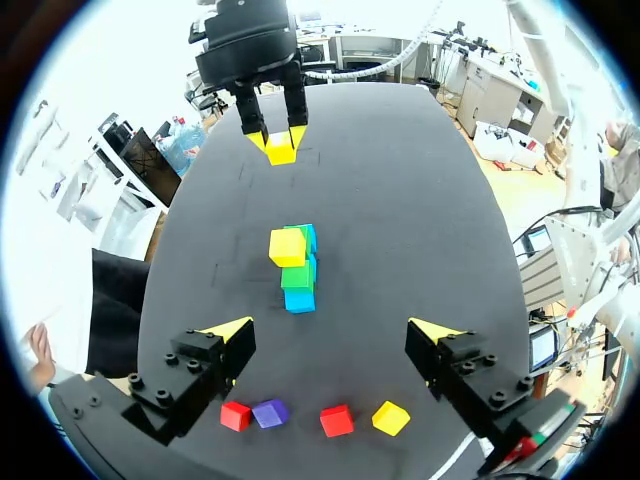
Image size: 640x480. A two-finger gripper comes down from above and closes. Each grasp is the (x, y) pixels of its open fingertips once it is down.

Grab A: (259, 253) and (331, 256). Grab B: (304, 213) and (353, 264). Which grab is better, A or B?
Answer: A

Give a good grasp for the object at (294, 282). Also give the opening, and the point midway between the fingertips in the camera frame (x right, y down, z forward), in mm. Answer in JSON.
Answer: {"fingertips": [[270, 273], [319, 270]], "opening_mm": 55, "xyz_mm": [-38, 30, 222]}

